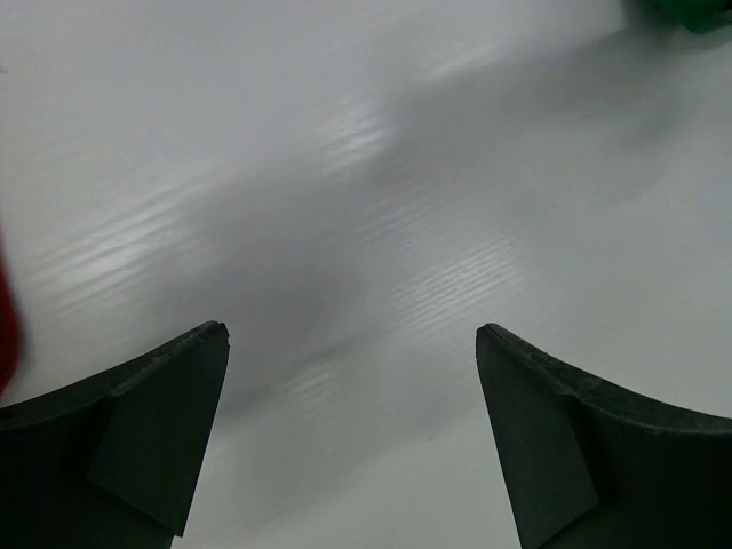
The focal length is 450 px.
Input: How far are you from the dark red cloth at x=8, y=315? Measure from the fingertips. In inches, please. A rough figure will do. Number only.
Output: 5
